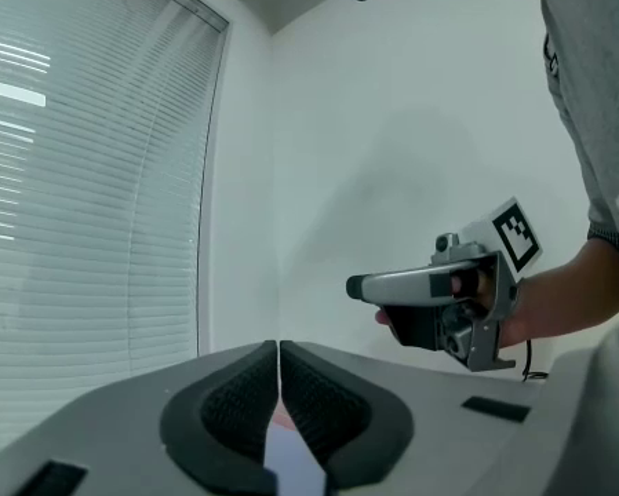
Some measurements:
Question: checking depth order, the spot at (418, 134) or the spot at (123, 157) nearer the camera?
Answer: the spot at (123, 157)

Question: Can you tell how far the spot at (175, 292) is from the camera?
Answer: about 40.6 centimetres

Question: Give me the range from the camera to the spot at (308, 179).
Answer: about 70.0 centimetres

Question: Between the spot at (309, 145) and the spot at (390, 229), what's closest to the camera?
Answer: the spot at (390, 229)

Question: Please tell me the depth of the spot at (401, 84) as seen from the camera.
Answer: about 55.3 centimetres

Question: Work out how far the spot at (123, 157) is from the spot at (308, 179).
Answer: about 55.1 centimetres

